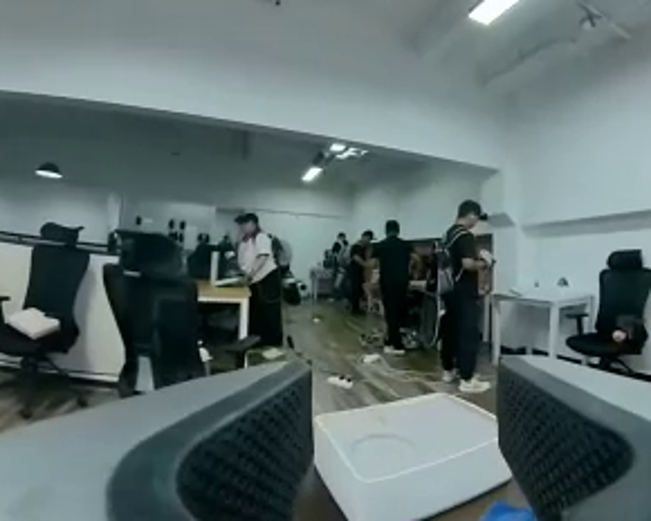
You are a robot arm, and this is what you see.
- Which of the surface at (643,32) or the surface at (333,250) is the shorter distance from the camera?
- the surface at (643,32)
- Let me know how far beyond the surface at (380,414) the surface at (180,106) sits along the viewing direction. Give it in m.
- 1.93 meters
- Tell me which of the surface at (445,391) and the surface at (272,205) is more distant from the lens.
- the surface at (272,205)
- distance camera the surface at (187,104)
Give it in m.
- 2.50 meters
- Determine the distance from the surface at (643,32) to the surface at (333,250). Give it in m.
- 4.76 meters
